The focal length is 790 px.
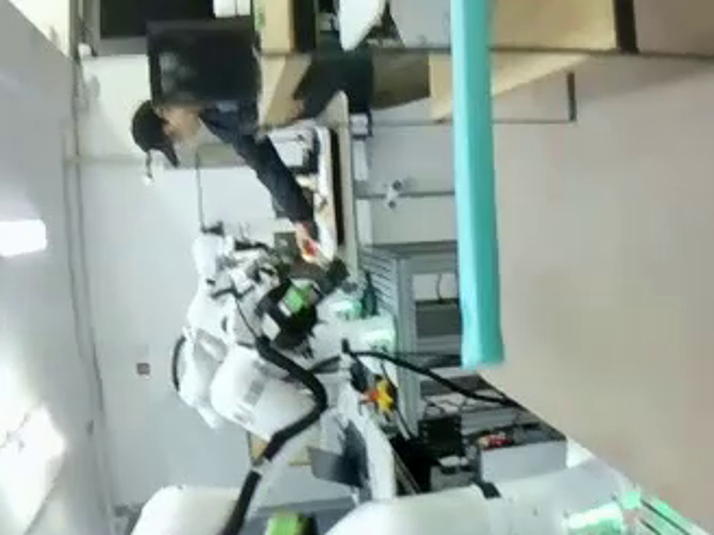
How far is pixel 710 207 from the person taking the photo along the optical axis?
585mm

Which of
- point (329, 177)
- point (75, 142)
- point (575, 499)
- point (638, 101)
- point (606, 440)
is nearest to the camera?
point (638, 101)

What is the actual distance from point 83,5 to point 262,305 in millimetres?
5422

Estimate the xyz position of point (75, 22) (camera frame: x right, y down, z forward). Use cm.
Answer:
(-219.8, -188.9, 569.4)

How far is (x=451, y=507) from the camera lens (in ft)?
3.27

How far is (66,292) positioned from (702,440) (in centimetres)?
540.9

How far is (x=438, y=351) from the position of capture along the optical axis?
240.0cm

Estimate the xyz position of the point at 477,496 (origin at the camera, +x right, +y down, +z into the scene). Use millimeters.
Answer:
(160, 309, 1025)

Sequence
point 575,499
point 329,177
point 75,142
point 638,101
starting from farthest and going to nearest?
point 75,142 > point 329,177 > point 575,499 > point 638,101

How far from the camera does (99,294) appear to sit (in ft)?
19.74

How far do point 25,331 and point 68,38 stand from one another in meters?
2.48

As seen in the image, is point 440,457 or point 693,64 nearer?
point 693,64

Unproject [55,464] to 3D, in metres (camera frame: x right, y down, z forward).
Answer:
(-1.895, 1.202, 4.605)

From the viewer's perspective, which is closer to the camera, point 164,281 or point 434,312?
point 434,312

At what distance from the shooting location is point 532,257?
974 millimetres

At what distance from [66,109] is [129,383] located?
2.20 metres

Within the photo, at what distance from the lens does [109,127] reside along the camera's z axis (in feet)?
19.36

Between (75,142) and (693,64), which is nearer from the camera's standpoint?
(693,64)

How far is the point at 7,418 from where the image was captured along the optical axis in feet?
12.65

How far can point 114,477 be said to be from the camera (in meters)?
6.22

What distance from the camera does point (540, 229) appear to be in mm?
936

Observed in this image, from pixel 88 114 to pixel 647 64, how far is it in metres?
5.81

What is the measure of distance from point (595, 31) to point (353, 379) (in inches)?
100.81
